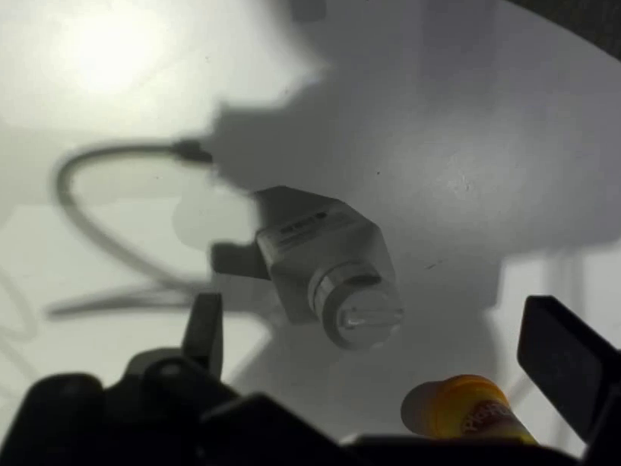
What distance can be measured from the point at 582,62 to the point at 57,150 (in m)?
0.291

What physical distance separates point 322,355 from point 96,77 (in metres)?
0.206

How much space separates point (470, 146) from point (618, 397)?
0.786 ft

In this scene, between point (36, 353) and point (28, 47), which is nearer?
point (28, 47)

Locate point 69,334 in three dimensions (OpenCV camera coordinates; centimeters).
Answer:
(-14.0, 5.9, 31.5)

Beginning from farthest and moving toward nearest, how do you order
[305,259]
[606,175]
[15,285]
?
[606,175], [15,285], [305,259]

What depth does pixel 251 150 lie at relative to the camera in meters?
0.304

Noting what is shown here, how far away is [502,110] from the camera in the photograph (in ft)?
1.060

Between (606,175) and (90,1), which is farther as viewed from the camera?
(606,175)

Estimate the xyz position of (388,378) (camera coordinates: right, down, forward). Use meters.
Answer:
(0.049, 0.093, 0.359)

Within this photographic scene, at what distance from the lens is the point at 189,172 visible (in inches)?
11.89

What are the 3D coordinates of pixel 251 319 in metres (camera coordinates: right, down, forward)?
(-0.036, 0.052, 0.332)

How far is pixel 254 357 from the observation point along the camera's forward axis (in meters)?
0.339

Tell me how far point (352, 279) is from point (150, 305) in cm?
13.7

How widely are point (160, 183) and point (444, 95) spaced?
0.163 meters

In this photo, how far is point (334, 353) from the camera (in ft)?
1.140

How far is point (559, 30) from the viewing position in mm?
317

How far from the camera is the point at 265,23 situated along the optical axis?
288 millimetres

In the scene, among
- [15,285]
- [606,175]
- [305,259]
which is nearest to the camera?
[305,259]

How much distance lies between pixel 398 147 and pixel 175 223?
0.132 m

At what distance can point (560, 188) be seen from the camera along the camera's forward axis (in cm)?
34.3

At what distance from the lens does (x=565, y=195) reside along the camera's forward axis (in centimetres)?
34.5
